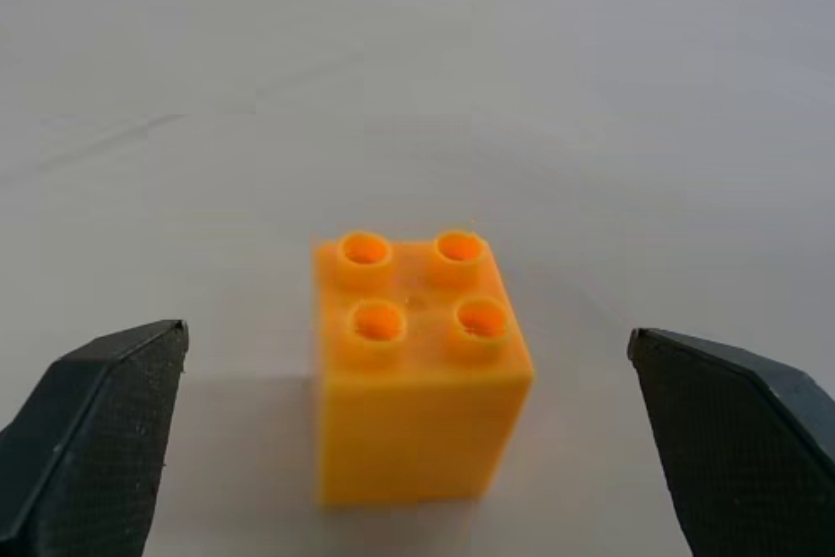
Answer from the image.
the yellow-orange cube width across: 33 millimeters
true length of the yellow-orange cube: 48 millimeters
